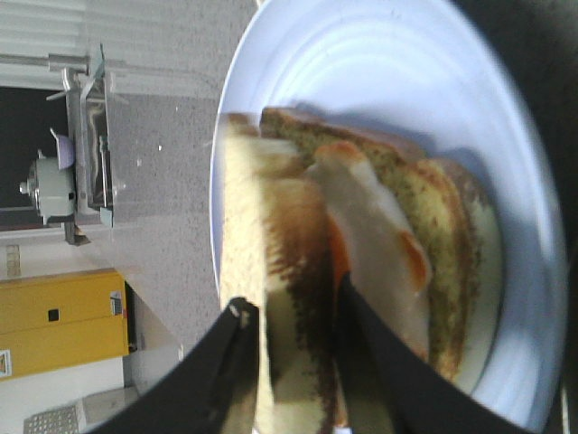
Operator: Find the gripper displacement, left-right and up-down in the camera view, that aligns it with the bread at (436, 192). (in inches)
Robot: 1.6 inches to the right, 1.1 inches up
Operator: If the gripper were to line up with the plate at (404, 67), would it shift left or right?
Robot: right
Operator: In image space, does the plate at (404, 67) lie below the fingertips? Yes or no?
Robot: no
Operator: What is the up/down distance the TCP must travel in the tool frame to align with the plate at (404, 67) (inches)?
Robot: 2.4 inches up
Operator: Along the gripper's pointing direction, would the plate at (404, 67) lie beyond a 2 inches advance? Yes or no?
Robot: yes
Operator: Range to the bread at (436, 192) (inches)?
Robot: about 5.1 inches
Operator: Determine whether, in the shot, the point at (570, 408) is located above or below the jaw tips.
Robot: below
